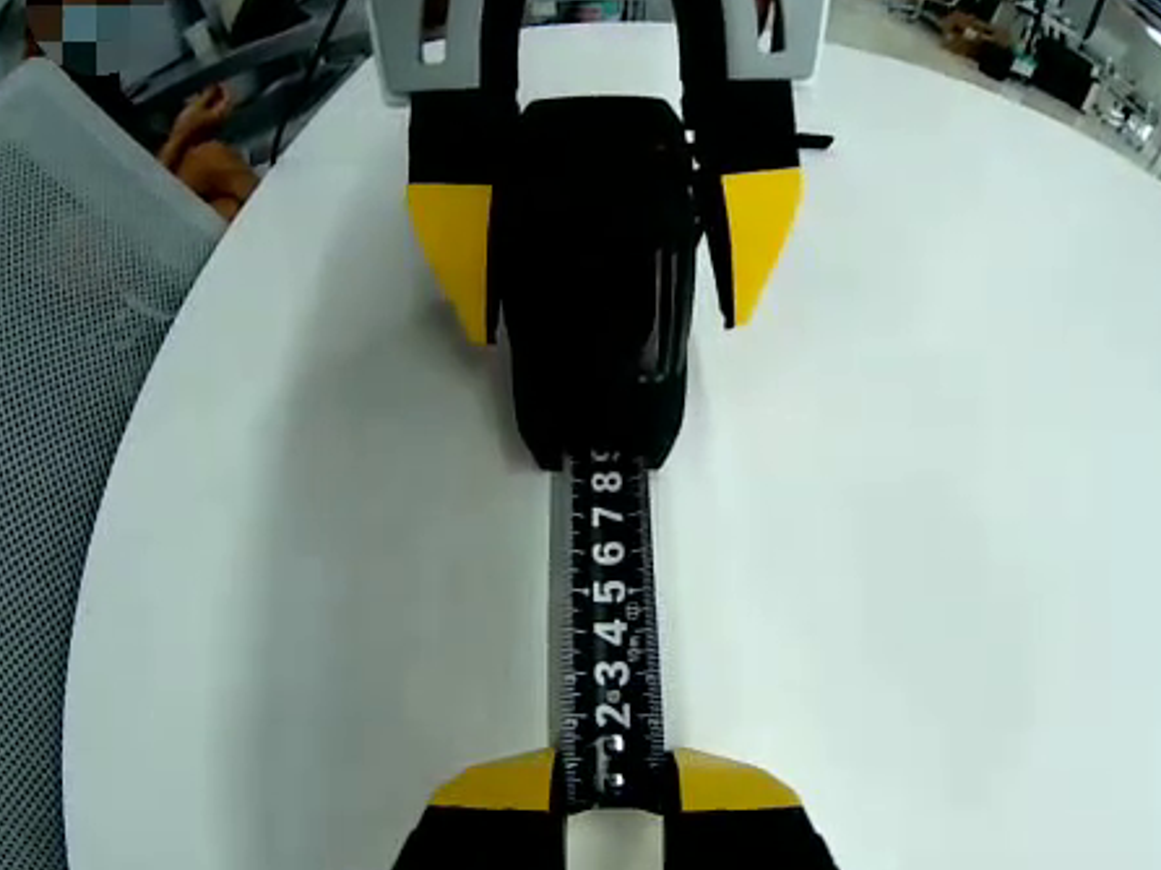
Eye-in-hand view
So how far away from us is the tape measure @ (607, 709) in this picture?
The depth of the tape measure @ (607, 709) is 11.7 cm.
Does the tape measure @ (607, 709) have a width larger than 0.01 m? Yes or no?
yes
